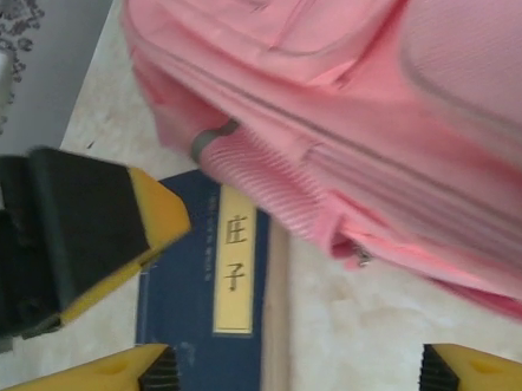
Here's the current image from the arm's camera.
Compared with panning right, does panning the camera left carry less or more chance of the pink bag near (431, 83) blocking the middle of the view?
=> less
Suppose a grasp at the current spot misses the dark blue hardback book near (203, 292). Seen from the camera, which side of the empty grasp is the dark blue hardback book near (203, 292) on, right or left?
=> left
